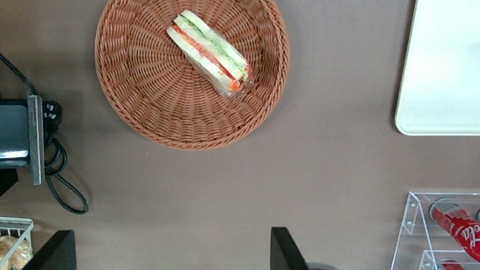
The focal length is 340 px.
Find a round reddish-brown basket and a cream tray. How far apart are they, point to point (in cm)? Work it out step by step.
Round reddish-brown basket: at (141, 92), depth: about 56.1 cm
Cream tray: at (452, 74), depth: about 56.5 cm
Gap in the image plane: about 52.6 cm
Depth gap = 56.5 - 56.1 = 0.4 cm
Distance = sqrt(gap in the image plane^2 + depth gap^2) = sqrt(52.6^2 + 0.4^2) = 52.6 cm
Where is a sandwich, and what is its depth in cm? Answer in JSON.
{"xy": [210, 54], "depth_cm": 45.6}
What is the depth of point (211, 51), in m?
0.456
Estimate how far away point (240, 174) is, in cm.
62.8
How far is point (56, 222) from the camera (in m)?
0.663
